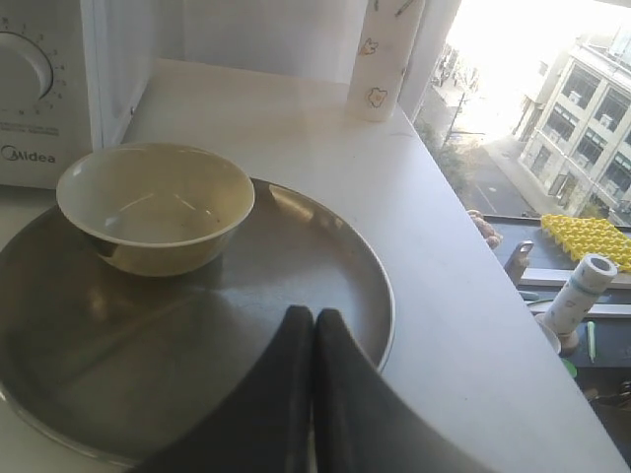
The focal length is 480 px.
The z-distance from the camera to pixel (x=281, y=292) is 366 mm.
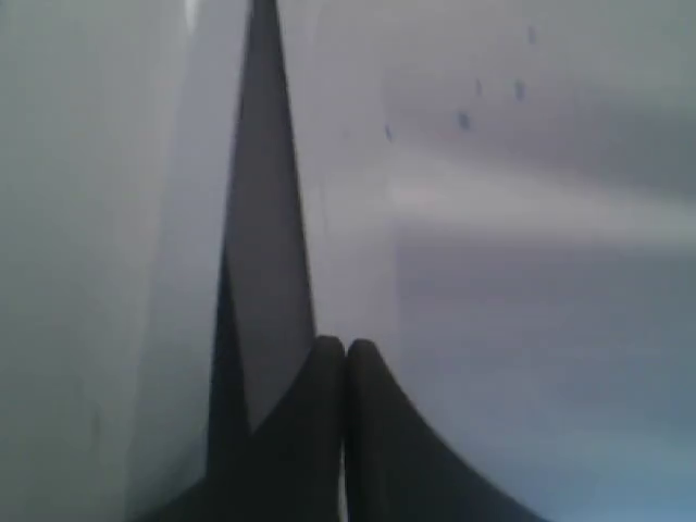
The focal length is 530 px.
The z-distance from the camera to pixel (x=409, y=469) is 70 mm.
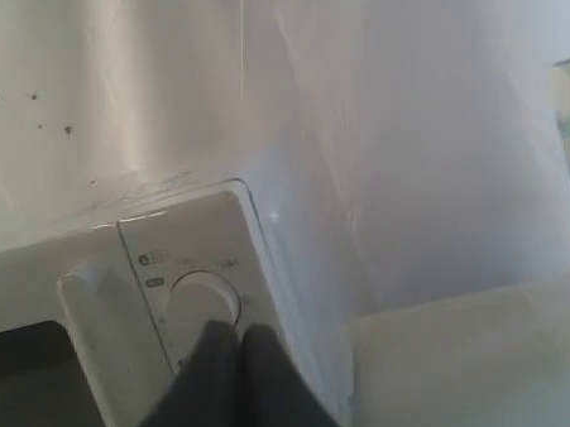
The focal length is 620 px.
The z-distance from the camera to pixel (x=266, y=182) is 473 mm.
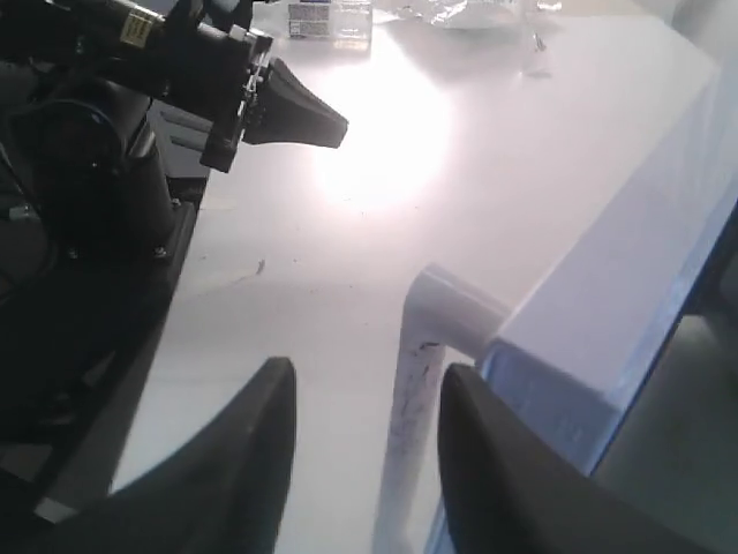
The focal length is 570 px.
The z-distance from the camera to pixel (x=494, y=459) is 81 mm.
